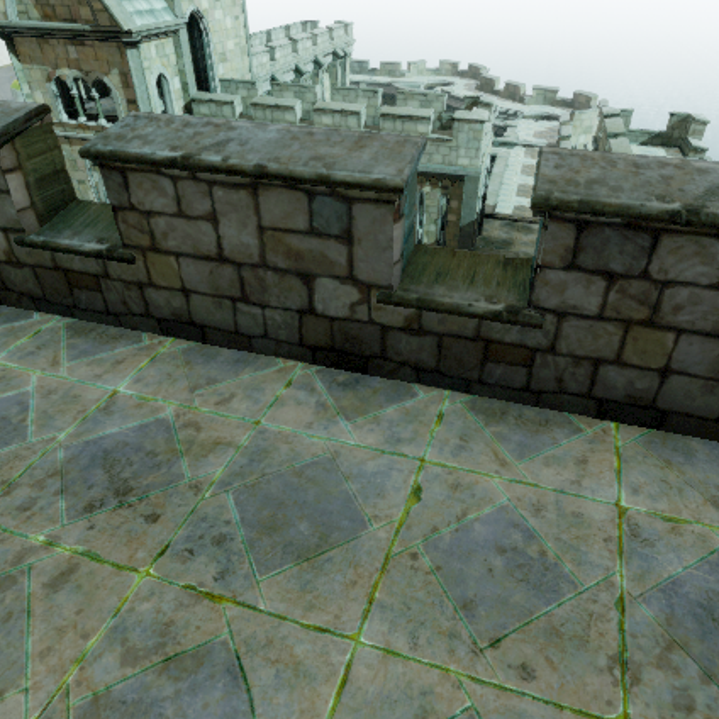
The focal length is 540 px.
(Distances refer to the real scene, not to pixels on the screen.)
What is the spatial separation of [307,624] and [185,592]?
2.23 ft

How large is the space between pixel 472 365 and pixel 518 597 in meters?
1.60

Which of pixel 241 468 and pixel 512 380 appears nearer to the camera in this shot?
pixel 241 468

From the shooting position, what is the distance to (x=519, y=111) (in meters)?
44.6

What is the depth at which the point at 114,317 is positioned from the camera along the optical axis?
16.0 feet

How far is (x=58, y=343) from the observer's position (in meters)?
4.76

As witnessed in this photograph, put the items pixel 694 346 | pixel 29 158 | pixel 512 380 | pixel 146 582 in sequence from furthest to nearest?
pixel 29 158
pixel 512 380
pixel 694 346
pixel 146 582

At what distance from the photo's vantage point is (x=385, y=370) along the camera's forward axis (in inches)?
168

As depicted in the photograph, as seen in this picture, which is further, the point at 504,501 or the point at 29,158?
the point at 29,158

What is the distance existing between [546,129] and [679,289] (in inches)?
1684

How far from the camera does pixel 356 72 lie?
5756cm

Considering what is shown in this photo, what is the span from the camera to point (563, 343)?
3.64 metres

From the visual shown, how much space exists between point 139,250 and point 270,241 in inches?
46.3

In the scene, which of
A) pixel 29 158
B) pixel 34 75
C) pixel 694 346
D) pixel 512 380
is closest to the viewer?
pixel 694 346

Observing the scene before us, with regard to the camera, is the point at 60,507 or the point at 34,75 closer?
the point at 60,507

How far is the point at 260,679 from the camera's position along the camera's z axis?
2.68 m

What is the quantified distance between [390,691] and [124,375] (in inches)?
119

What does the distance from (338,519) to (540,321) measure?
5.91ft

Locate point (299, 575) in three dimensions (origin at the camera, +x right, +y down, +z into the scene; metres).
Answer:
(-0.32, 1.15, 3.07)

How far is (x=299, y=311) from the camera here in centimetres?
419

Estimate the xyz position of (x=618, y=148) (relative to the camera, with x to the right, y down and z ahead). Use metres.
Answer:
(8.76, -7.18, 17.45)

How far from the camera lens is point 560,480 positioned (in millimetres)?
3515

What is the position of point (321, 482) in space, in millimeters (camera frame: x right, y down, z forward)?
(-235, 764, 3550)
